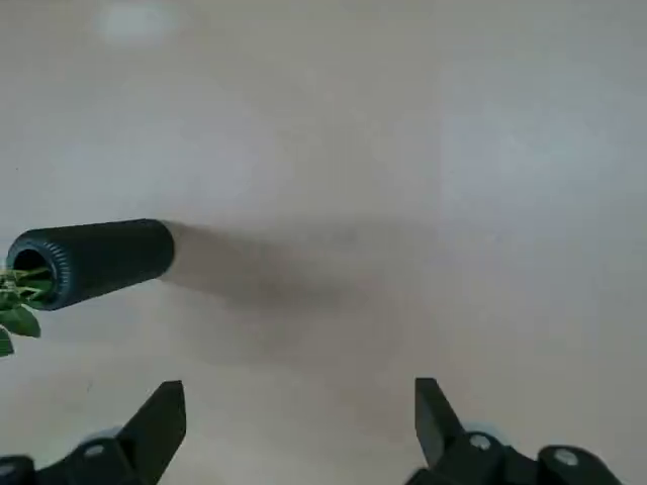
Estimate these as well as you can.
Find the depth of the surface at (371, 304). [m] 0.537
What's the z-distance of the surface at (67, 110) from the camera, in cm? 62.0
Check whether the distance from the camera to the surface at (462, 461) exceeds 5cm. Yes
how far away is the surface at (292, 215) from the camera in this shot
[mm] 549
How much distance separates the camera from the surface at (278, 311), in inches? 22.5
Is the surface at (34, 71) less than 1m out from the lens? Yes
